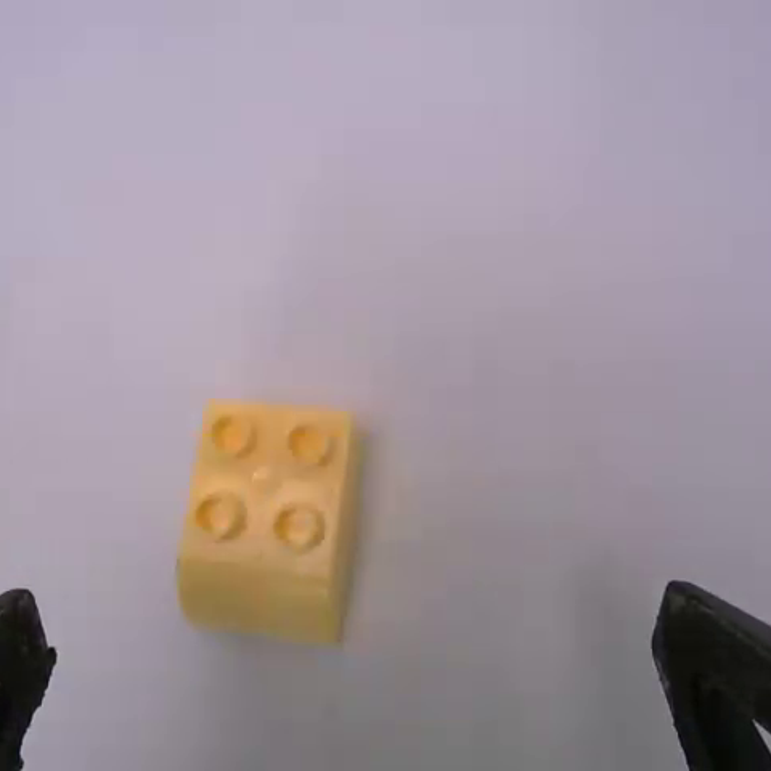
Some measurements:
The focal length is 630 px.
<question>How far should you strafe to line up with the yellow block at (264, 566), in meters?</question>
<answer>Close to 0.017 m left.</answer>
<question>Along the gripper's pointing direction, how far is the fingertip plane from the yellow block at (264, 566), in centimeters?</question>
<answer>That'd be 2.5 cm.</answer>
